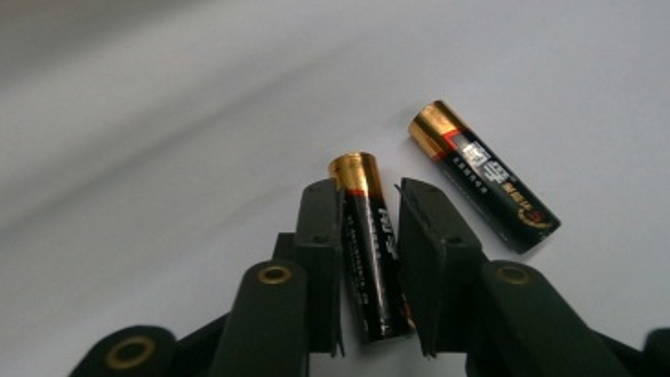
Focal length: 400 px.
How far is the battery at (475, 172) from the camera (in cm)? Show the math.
True size ≈ 5.1 cm
Edge pixels: (419, 113), (540, 240)
Size in the image = sqrt((540 - 419)^2 + (240 - 113)^2) = 175 px
Depth = focal length * true size / size in the image = 400 * 5.1 / 175 = 11.7 cm
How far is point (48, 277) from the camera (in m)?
0.107
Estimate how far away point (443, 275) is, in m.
0.072
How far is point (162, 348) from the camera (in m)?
0.058
